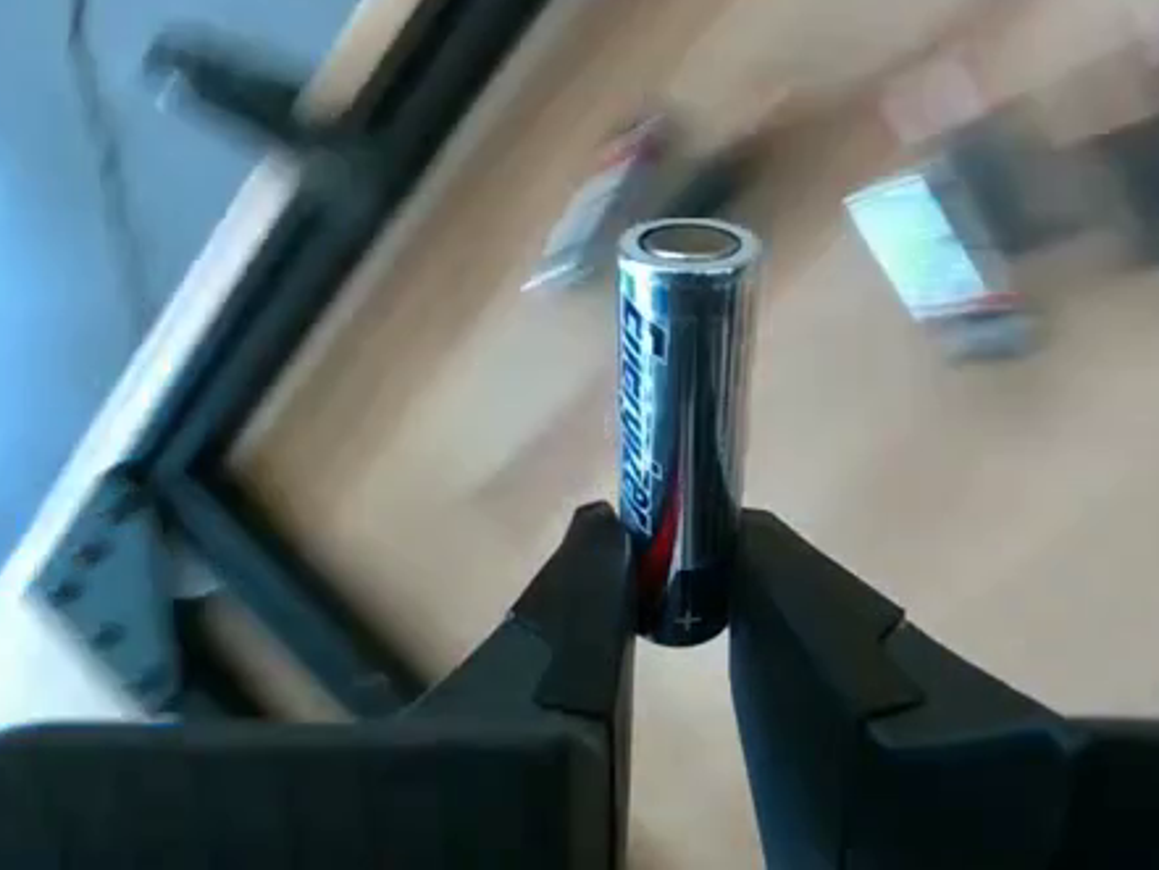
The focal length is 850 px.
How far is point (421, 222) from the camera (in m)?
0.237
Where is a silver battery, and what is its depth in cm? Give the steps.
Location: (676, 463)
Endpoints: (688, 219), (688, 645)
Apparent size = 645 - 219 = 426 px
Actual size ≈ 4.7 cm
Depth = focal length · actual size / apparent size = 850 · 4.7 / 426 = 9.4 cm
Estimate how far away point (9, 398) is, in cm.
139.4
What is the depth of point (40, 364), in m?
1.364
